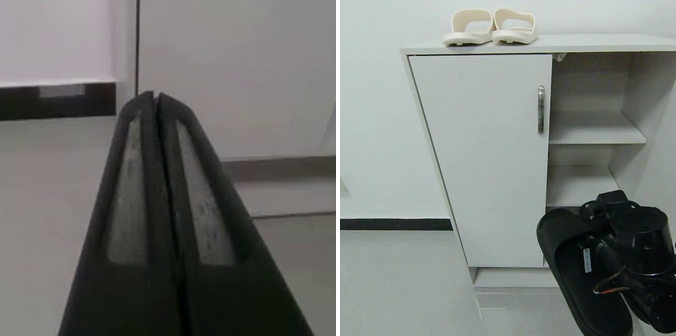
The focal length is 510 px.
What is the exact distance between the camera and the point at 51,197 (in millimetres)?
672

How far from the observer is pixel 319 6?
46.1 centimetres

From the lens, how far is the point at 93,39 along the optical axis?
694 millimetres

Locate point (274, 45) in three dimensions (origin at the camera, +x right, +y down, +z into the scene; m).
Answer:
(0.099, -0.117, 0.485)

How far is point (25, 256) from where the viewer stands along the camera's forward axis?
2.006 feet

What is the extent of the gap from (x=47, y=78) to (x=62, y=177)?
15.1cm

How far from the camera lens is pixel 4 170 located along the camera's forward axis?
2.269 ft

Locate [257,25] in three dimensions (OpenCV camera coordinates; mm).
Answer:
(80, -132, 465)

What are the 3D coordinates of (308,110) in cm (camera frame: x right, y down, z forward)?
(14.7, -6.2, 55.3)

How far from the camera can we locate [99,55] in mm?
713

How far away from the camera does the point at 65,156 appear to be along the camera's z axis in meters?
0.72

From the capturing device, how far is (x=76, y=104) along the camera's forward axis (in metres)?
0.76

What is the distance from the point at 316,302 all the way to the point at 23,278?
0.34 metres

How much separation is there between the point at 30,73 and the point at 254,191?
359 millimetres

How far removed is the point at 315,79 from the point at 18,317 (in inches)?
16.18

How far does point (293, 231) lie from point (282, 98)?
0.720 feet

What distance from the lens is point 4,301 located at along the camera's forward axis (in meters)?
0.57

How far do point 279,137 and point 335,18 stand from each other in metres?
0.15
